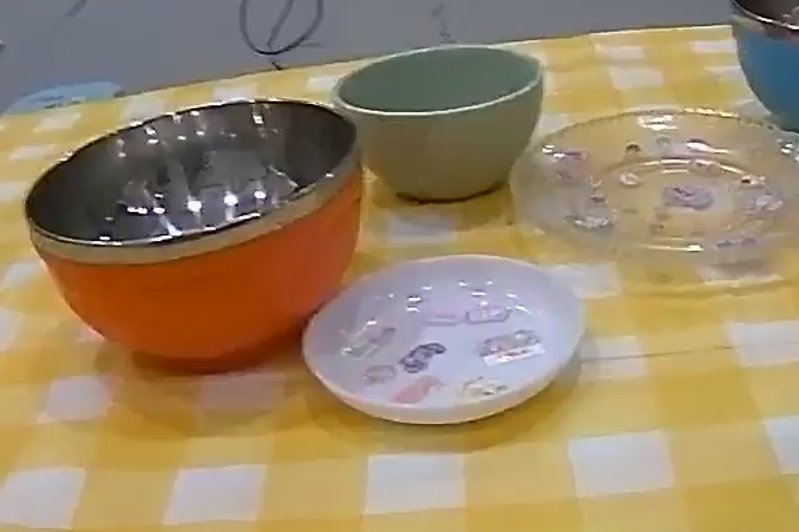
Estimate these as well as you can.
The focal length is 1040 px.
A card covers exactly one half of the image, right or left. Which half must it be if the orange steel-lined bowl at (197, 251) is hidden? Left.
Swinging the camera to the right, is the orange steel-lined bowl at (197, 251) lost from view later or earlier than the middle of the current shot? Earlier.
